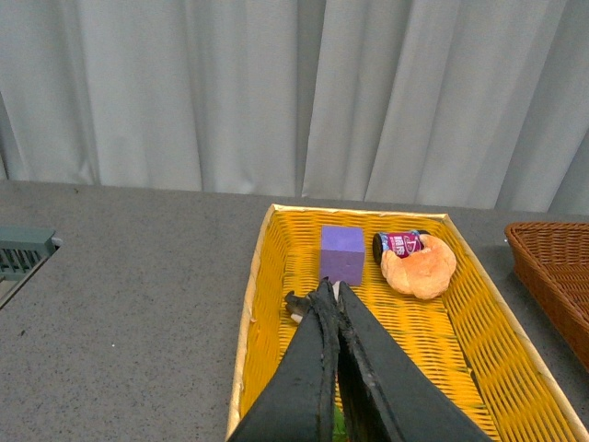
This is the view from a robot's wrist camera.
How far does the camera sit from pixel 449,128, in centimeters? About 64.8 cm from the camera.
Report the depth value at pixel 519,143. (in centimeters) Roughly 68.3 cm from the viewpoint.
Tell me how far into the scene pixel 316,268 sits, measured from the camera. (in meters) Depth: 0.534 m.
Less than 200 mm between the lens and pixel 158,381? no
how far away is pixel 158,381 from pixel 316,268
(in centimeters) I get 25.3 cm.
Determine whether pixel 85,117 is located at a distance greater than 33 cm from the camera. yes
